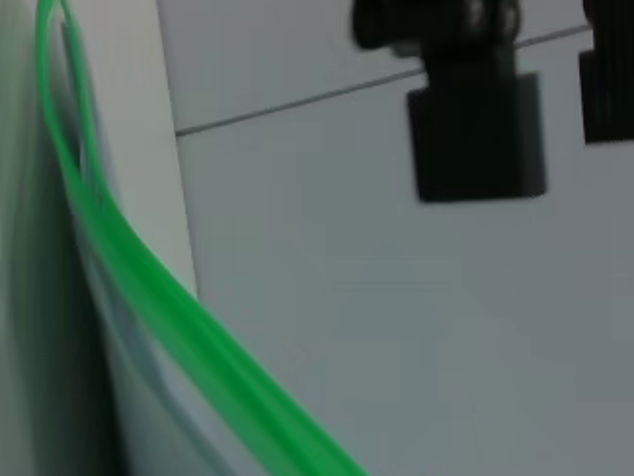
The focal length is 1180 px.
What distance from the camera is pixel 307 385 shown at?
21.68 inches

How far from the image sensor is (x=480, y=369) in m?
0.539

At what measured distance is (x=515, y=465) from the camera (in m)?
0.528

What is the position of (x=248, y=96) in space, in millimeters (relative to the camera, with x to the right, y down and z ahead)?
(-33, -69, 579)

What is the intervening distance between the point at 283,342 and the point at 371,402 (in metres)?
0.050

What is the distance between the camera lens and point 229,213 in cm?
57.5

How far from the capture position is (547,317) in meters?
0.539

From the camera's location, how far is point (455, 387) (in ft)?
1.771

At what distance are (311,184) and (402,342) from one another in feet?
0.287

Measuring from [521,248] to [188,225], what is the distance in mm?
158

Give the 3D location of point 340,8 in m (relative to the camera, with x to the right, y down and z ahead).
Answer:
(0.011, -0.109, 0.576)

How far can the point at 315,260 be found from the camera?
0.562 metres

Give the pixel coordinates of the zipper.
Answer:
(260,406)

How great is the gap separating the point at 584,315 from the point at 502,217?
5.7cm

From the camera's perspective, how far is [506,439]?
1.742ft
